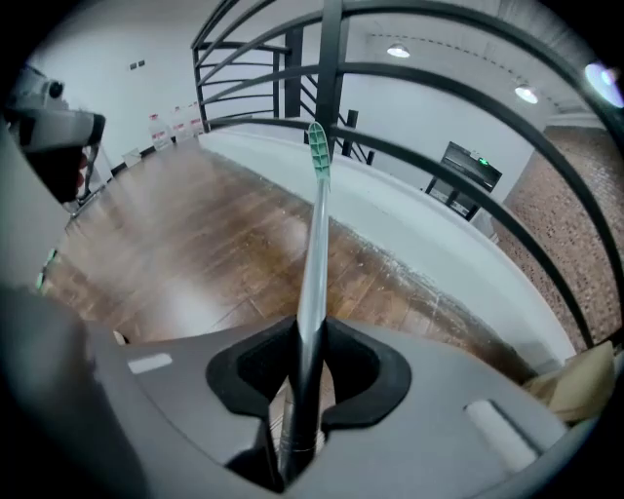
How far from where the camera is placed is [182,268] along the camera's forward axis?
0.983 feet

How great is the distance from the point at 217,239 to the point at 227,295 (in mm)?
178

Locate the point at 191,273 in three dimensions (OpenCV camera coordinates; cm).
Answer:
(-29.5, 7.1, 29.5)

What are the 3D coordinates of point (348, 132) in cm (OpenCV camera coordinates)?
(9.9, -31.0, 34.1)

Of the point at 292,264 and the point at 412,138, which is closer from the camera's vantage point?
the point at 292,264

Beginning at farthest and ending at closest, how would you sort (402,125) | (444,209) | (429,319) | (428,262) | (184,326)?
1. (402,125)
2. (444,209)
3. (428,262)
4. (429,319)
5. (184,326)

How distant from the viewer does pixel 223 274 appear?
30.5 centimetres

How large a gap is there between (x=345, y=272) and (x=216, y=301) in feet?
0.949

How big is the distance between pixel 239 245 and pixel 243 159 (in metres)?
0.581

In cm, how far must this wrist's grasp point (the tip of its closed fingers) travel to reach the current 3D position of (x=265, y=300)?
20.0

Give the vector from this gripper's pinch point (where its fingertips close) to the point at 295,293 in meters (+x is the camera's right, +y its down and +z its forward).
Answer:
(-0.027, 0.049, 0.185)

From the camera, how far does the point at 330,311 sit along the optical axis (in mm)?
272

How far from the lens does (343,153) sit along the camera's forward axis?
286.2 cm

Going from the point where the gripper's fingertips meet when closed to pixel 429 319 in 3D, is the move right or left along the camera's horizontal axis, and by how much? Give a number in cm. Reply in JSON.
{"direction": "right", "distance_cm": 26.9}

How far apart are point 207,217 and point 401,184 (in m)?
0.654

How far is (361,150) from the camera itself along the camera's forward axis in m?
3.128

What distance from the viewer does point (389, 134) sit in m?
3.144

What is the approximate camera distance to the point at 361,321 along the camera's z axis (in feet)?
0.856

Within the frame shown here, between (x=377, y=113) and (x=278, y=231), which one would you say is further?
(x=377, y=113)

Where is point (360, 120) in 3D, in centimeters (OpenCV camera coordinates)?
(130.6, -339.9, 321.0)

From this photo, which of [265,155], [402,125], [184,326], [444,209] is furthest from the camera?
[402,125]

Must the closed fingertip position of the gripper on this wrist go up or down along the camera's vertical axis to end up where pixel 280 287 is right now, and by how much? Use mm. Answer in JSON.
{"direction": "down", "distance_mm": 37}

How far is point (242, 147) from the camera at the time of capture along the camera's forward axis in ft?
2.084

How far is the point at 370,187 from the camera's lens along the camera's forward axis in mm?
384

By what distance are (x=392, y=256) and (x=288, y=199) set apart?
388mm

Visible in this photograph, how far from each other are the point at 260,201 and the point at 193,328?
1.398 feet

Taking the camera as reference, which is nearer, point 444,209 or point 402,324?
point 402,324
